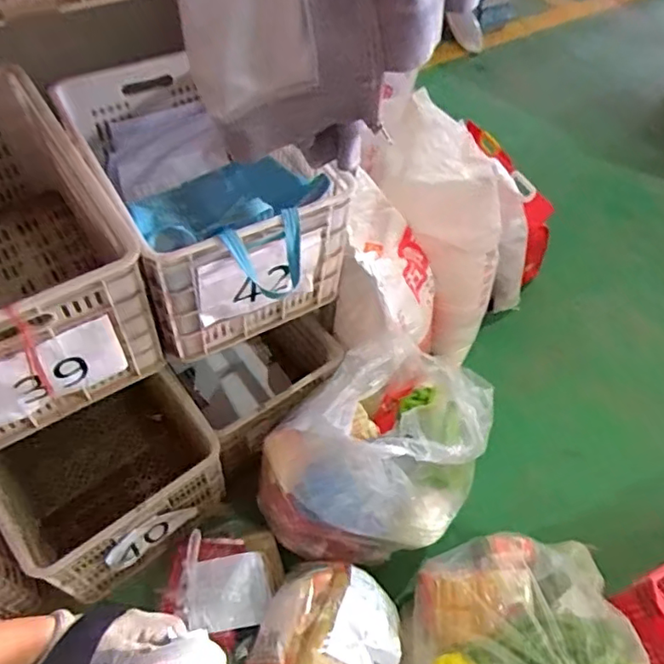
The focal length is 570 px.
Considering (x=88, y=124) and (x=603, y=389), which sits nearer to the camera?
(x=88, y=124)

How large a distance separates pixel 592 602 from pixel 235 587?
0.783 meters

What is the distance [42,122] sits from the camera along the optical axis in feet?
3.266

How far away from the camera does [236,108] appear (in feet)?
1.903

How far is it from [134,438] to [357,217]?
0.803 m

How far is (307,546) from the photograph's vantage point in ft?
4.161

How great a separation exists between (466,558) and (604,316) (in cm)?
105.7

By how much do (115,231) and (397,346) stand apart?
0.616 m

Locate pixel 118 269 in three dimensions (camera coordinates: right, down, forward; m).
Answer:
(-0.275, -0.081, 0.729)

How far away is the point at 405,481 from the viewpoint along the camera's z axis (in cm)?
108.3

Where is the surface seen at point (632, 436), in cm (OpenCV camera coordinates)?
(87.3, 30.2, 165.1)

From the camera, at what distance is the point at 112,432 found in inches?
58.28

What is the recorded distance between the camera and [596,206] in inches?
84.13

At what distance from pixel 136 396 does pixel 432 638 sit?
0.925 meters

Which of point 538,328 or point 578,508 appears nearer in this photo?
point 578,508

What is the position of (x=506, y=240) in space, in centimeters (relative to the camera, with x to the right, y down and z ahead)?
(47.4, -24.8, 153.7)

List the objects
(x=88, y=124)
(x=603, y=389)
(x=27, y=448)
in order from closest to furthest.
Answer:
1. (x=88, y=124)
2. (x=27, y=448)
3. (x=603, y=389)

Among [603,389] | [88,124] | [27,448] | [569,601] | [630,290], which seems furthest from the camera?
[630,290]

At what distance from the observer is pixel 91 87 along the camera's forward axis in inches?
38.51

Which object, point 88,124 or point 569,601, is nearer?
point 88,124

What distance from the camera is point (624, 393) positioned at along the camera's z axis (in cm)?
173.9

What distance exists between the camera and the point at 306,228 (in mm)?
872

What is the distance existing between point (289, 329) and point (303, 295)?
64.7cm
